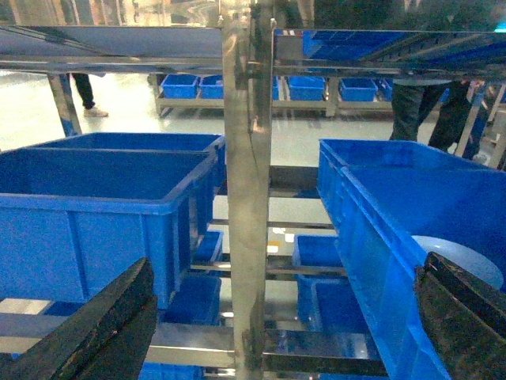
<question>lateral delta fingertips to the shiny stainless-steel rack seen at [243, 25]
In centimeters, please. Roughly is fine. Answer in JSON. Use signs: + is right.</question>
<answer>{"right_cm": -2}</answer>
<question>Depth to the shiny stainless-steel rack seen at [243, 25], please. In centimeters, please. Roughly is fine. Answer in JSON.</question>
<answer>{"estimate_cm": 23}</answer>
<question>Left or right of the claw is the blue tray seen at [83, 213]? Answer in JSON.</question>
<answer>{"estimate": "left"}</answer>
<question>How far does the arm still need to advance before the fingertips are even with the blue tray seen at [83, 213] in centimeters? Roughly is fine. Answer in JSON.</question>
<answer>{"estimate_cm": 28}</answer>
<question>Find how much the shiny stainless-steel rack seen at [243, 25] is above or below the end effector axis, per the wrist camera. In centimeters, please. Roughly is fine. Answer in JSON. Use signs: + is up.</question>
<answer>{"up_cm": 6}</answer>
